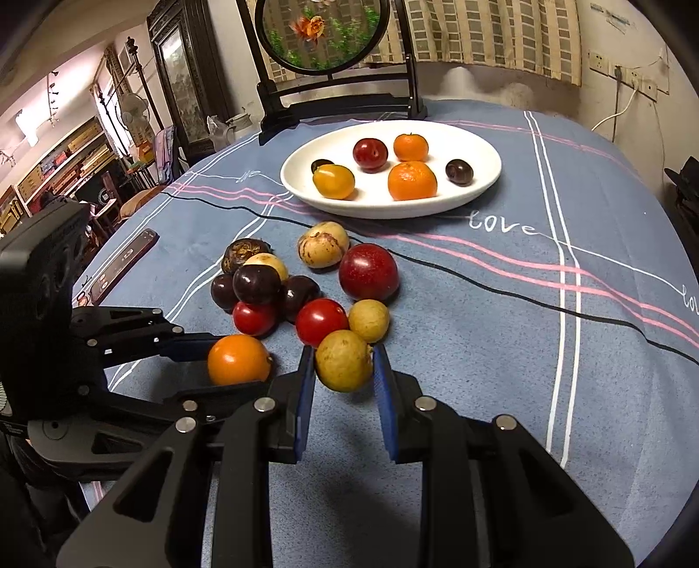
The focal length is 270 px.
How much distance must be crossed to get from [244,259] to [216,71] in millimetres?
1666

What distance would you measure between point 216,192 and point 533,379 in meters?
0.46

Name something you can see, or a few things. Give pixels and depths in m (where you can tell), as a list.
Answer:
- white plate (480, 184)
- phone (119, 266): 0.309 m
- yellow-brown fruit (343, 360): 0.111 m

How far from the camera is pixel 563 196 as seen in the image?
206 mm

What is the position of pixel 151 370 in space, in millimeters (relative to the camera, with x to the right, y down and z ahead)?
(-165, 72, 177)

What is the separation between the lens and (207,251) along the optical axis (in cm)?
27.3

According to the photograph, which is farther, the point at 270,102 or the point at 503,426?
the point at 270,102

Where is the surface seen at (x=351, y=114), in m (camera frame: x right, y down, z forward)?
(0.012, -0.379, 0.508)

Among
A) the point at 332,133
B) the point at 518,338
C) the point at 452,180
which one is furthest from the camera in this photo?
the point at 332,133

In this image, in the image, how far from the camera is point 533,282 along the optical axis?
0.16m

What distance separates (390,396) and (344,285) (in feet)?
0.33

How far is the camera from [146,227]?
1.248ft

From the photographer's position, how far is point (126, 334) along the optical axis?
120mm

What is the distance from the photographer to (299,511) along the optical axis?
10.1 cm

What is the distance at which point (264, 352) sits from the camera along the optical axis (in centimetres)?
15.1

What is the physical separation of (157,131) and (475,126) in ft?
7.81

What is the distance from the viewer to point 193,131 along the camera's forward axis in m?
1.40

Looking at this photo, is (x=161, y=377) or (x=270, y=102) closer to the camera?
(x=161, y=377)
